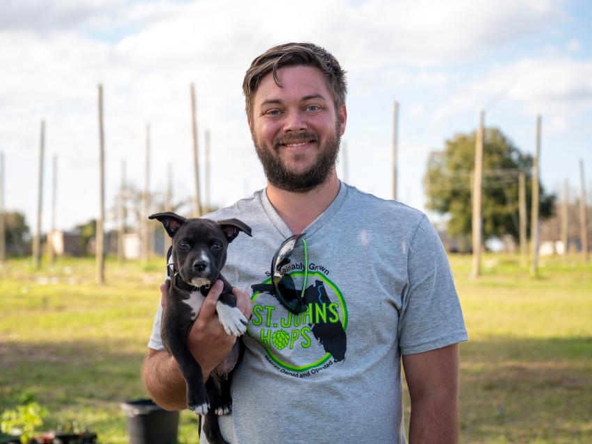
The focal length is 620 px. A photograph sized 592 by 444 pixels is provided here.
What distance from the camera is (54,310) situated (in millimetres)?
21595

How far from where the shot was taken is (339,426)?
8.43 ft

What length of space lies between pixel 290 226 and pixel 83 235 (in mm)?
74628

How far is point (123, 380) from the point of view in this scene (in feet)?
37.7

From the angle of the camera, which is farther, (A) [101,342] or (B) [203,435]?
(A) [101,342]

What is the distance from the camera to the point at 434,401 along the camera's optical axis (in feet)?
8.77

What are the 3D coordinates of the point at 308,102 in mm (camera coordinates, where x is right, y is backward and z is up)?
(59, -2892, 553)

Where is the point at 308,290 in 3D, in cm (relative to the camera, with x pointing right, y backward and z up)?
(5, -270, -29)

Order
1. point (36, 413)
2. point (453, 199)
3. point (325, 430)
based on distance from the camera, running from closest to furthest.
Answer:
point (325, 430)
point (36, 413)
point (453, 199)

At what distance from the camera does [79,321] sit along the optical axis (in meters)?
19.1

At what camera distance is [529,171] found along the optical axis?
64.2 meters

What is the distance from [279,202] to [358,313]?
69 cm

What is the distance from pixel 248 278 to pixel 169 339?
1.46ft

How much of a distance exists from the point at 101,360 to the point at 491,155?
5818cm

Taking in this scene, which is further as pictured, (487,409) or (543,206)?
(543,206)

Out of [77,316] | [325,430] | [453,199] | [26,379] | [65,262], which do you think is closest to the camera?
[325,430]

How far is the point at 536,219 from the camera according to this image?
43919mm

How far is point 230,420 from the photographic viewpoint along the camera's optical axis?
2.79 metres

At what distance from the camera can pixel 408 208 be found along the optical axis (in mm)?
2895

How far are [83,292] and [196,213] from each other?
26.8 feet

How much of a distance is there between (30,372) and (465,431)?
8204 millimetres

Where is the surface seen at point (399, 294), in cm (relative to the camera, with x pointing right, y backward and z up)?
(45, -273, -32)

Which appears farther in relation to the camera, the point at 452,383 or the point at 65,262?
the point at 65,262
